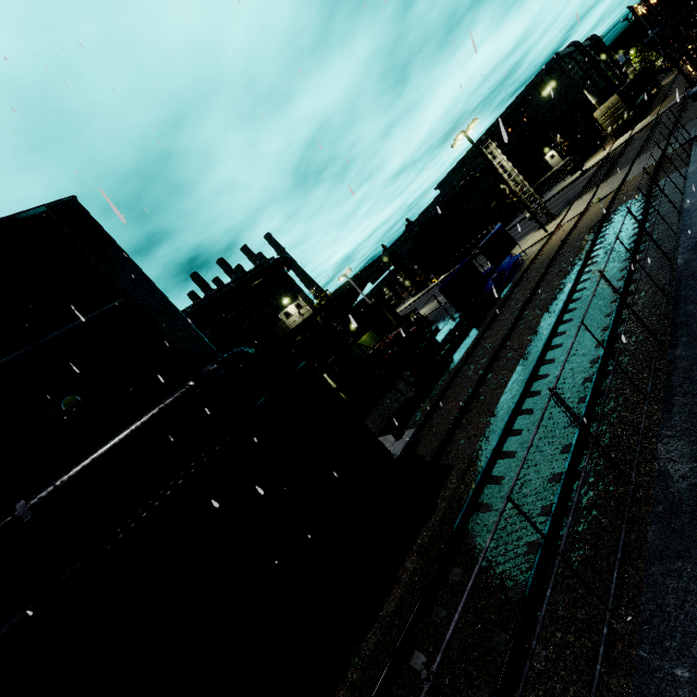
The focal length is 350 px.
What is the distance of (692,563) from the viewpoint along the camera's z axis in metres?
4.35

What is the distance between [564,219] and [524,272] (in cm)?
884

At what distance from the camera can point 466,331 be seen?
2016cm

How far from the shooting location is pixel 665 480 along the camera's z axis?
213 inches

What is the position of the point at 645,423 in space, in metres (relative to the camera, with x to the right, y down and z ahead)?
(5.49, 1.38, 6.45)

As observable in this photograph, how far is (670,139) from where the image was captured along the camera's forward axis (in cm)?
2214

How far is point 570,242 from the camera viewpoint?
773 inches

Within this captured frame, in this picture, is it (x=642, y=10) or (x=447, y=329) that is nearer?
(x=447, y=329)

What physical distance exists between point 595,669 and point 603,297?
10588 millimetres

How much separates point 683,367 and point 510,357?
232 inches

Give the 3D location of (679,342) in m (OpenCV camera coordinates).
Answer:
(7.38, -0.13, 7.78)

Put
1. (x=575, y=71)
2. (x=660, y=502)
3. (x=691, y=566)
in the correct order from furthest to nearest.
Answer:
(x=575, y=71), (x=660, y=502), (x=691, y=566)

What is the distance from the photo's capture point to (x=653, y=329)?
27.6 feet

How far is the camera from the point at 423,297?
5956cm

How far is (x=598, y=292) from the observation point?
12023 millimetres

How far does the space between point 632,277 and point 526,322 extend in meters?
4.06

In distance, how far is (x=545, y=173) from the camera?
57.1m

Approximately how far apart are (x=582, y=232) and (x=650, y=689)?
21.5 m

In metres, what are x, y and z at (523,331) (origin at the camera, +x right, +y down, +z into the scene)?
(7.08, -0.68, 14.12)

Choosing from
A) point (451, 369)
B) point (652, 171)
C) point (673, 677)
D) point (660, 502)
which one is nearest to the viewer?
point (673, 677)

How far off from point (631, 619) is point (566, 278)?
14487 millimetres

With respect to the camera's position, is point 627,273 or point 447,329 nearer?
point 627,273

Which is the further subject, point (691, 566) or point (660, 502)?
point (660, 502)
